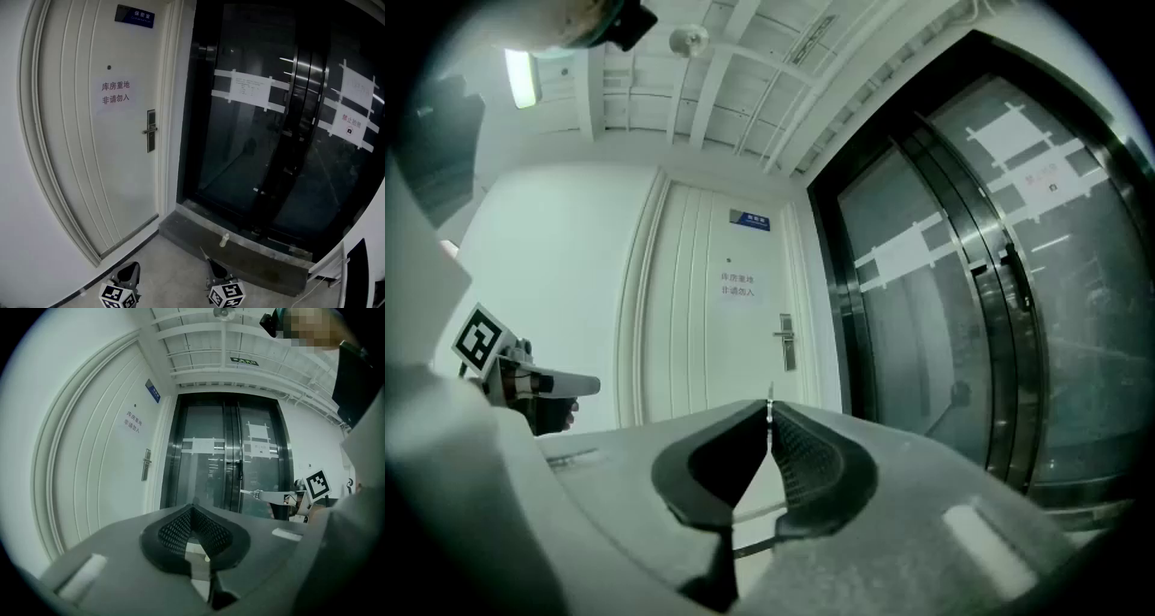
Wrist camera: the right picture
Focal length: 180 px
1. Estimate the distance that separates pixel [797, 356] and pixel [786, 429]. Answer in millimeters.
About 970 millimeters apart.
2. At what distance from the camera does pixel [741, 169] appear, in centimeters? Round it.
Roughly 119 centimeters from the viewpoint.
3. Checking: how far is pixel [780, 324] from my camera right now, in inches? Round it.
That's 41 inches.
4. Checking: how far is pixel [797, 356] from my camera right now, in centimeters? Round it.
The camera is 102 centimeters from pixel [797, 356].
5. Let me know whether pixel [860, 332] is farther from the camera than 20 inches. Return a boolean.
true
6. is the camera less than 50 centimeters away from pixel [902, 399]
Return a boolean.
false
